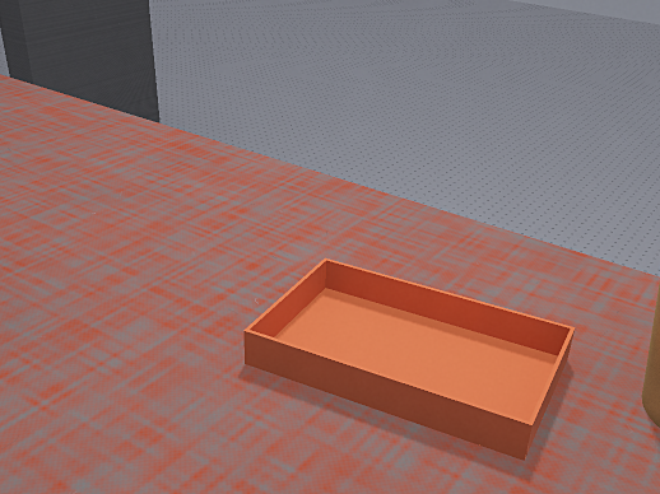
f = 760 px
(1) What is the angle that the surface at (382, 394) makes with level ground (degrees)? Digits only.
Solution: 90
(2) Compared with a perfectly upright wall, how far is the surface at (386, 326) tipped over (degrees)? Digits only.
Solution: 90
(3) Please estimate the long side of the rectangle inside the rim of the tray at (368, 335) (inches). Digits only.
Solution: 4.7
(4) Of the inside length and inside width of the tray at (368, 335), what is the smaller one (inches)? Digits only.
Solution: 2.7
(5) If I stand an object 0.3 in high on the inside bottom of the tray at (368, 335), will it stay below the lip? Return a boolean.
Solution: True
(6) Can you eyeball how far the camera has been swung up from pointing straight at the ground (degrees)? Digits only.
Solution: 62
